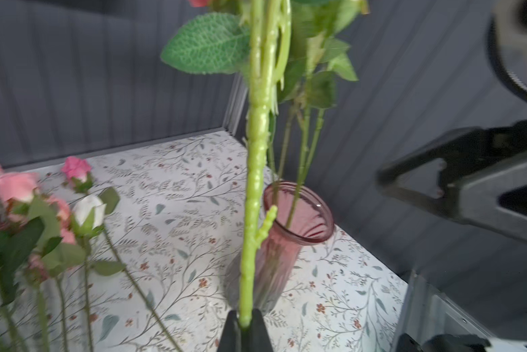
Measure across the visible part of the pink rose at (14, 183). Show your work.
True span ≈ 3.9 cm
Edges: (14, 172), (14, 199)
Span in the image = 199 − 172 = 27 px
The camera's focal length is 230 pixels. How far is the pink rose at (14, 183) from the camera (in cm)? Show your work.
Depth = focal length × true span / span in the image = 230 × 3.9 / 27 = 33.2 cm
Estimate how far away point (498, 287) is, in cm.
50.4
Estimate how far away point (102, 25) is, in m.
0.444
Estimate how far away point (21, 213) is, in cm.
32.1
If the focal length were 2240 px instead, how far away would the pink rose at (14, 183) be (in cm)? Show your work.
Depth = focal length × true span / span in the image = 2240 × 3.9 / 27 = 323.6 cm
